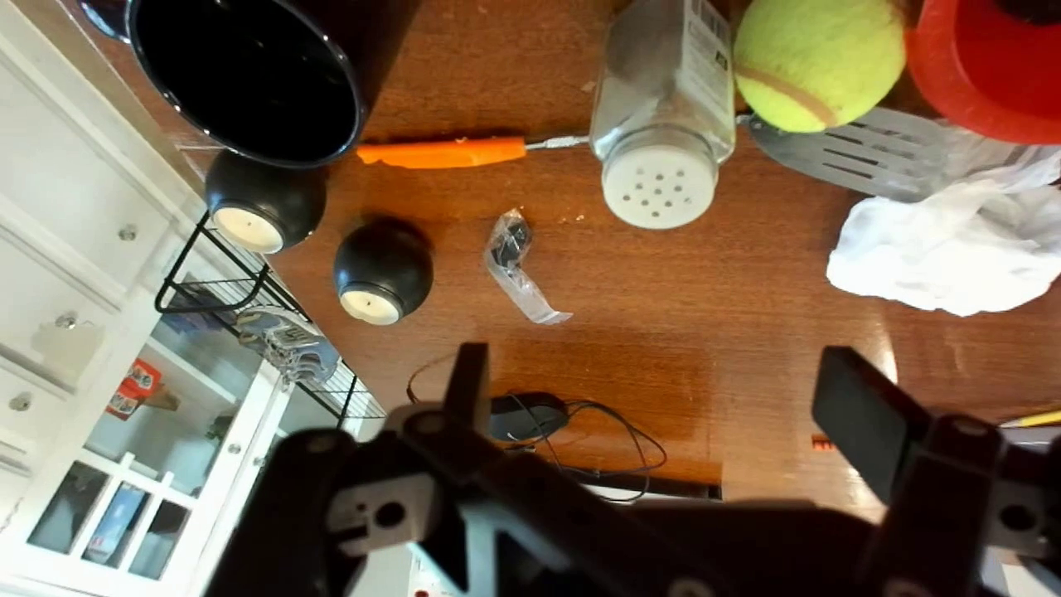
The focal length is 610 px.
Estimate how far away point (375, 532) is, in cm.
11.4
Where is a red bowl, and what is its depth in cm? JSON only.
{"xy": [933, 74], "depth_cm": 22.4}
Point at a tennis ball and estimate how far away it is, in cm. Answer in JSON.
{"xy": [817, 58], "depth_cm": 21.6}
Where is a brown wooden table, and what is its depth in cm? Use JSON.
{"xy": [629, 332], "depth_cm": 49.6}
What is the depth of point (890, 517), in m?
0.083
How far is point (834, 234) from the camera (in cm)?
36.6
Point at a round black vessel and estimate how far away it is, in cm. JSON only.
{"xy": [389, 258], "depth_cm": 40.1}
